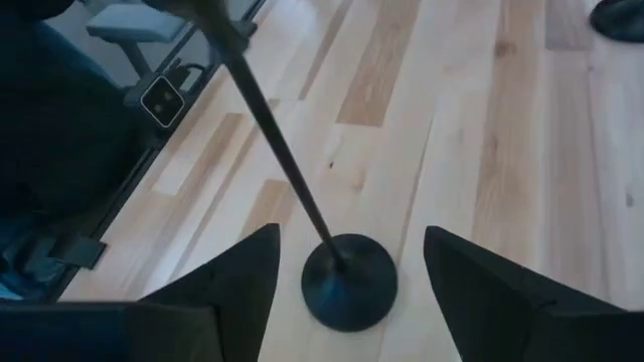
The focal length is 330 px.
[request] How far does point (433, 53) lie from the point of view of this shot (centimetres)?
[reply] About 34.1 cm from the camera.
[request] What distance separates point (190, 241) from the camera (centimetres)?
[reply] The depth is 28.4 cm.
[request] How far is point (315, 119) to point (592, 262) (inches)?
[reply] About 9.6 in.
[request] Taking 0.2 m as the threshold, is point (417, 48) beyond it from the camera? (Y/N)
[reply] Y
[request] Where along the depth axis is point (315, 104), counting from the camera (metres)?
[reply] It's roughly 0.341 m from the lens.
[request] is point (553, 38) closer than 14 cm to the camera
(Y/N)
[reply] N
